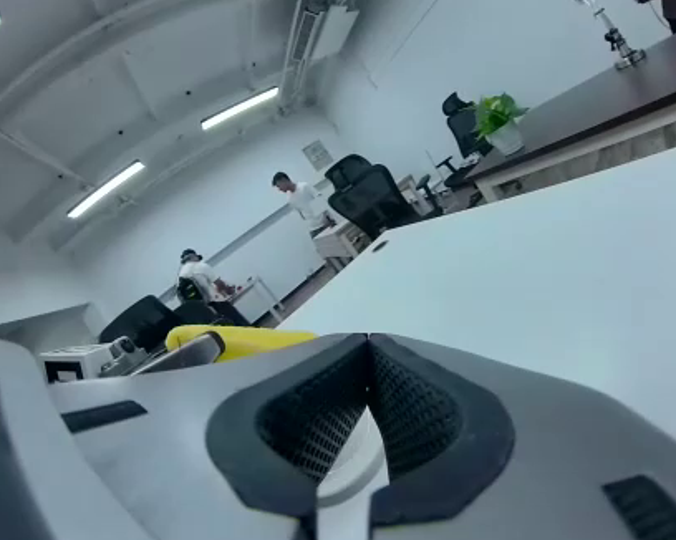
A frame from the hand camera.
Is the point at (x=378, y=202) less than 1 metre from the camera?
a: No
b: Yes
a
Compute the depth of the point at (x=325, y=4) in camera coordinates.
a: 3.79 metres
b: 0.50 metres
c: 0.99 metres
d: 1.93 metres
d
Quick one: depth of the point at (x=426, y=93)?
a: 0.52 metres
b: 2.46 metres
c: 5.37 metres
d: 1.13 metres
b
